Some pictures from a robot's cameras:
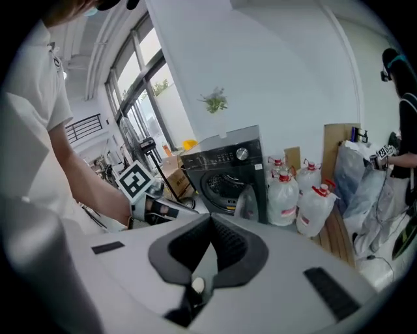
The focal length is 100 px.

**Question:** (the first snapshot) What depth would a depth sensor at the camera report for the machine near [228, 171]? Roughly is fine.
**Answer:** 0.6 m

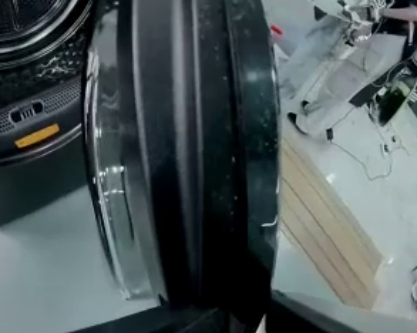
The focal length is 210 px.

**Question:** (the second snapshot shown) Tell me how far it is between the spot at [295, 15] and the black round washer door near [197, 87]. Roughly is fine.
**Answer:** 1.4 m

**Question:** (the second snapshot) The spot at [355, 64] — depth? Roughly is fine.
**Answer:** 1.2 m

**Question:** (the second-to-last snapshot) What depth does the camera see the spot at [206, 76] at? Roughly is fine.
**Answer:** 1.0 m

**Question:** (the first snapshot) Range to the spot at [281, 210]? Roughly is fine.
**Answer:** 0.6 m

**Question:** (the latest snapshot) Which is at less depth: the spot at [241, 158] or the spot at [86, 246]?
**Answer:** the spot at [241, 158]

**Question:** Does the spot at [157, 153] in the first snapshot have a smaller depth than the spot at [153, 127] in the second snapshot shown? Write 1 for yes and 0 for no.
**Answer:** 0

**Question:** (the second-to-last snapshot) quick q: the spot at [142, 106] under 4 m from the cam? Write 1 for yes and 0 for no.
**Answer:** 1

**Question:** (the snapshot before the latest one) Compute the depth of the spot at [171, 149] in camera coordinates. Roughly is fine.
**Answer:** 2.2 m

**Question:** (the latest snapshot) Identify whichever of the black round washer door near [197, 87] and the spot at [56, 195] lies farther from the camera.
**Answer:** the spot at [56, 195]

